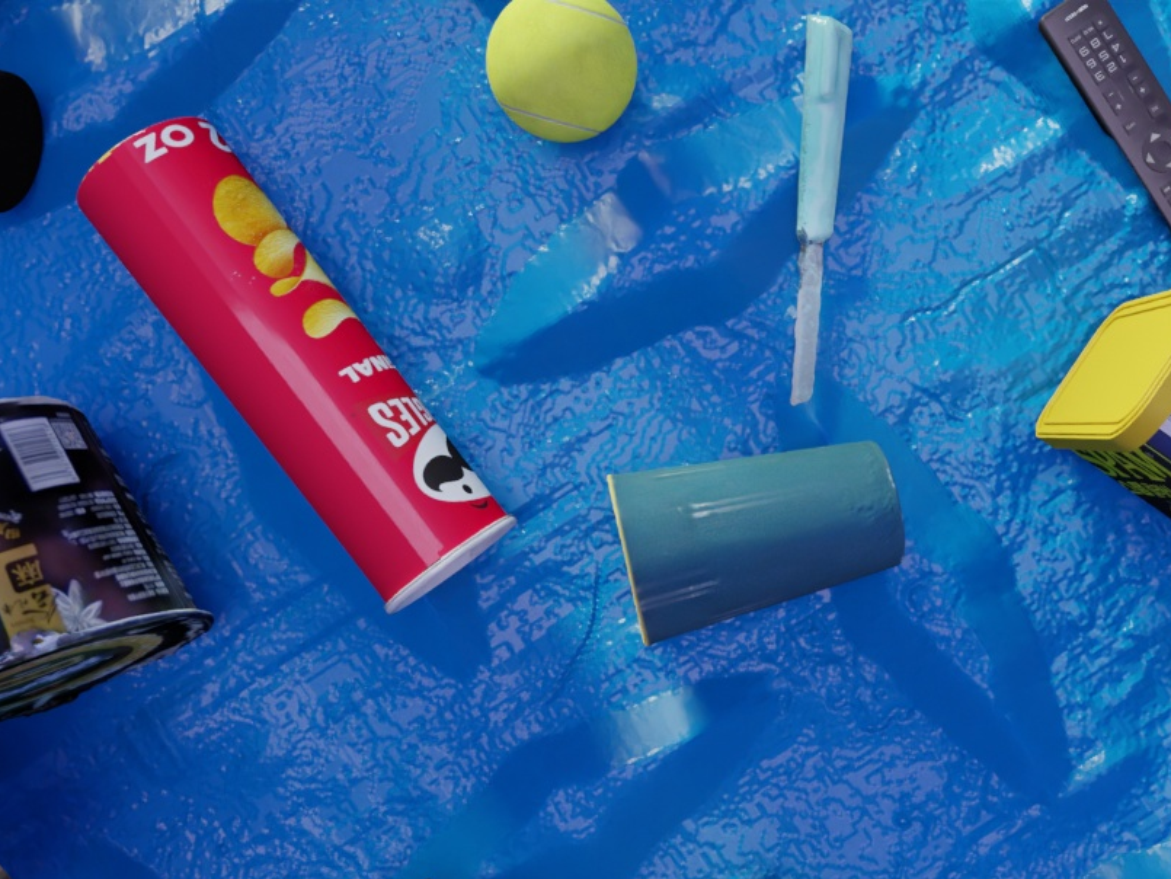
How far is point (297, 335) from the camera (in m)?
0.55
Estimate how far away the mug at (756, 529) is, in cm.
59.7
